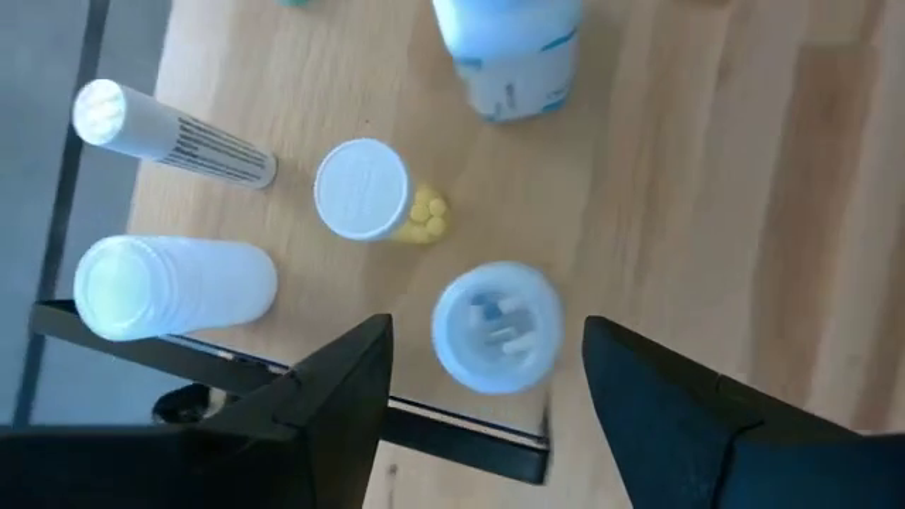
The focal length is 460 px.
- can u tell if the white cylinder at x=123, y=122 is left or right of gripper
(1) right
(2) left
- 2
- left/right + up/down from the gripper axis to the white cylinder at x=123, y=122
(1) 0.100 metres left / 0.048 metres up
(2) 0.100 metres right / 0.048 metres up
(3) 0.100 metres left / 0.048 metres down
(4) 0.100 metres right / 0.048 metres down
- 1
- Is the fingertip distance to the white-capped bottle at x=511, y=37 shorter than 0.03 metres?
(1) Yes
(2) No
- 2
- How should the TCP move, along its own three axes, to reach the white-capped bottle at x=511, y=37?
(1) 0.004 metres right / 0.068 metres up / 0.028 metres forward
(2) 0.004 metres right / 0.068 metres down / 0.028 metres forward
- 1
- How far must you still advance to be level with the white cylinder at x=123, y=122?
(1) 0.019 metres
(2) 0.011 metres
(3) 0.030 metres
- 3
